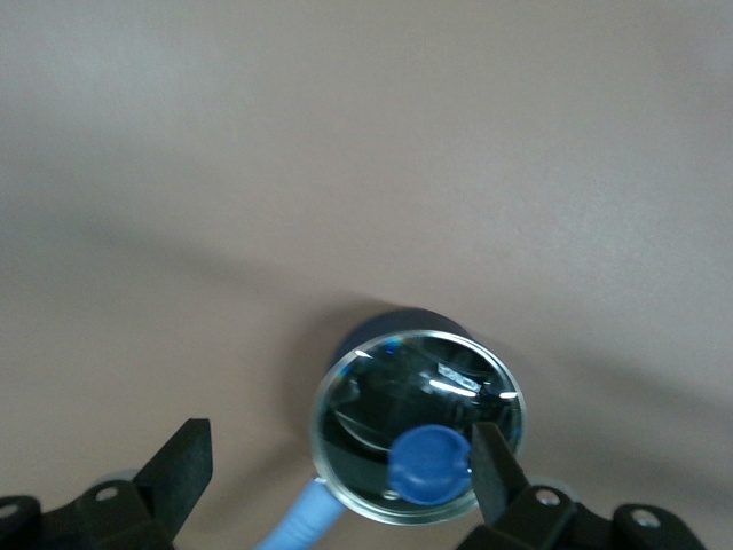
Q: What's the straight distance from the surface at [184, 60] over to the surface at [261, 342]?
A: 0.253 m.
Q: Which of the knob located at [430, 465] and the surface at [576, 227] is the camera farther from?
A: The surface at [576, 227].
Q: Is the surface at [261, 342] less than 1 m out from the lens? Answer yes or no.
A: Yes.
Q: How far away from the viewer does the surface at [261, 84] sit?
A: 0.376 m.
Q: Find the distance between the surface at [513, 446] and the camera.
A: 0.363 m.
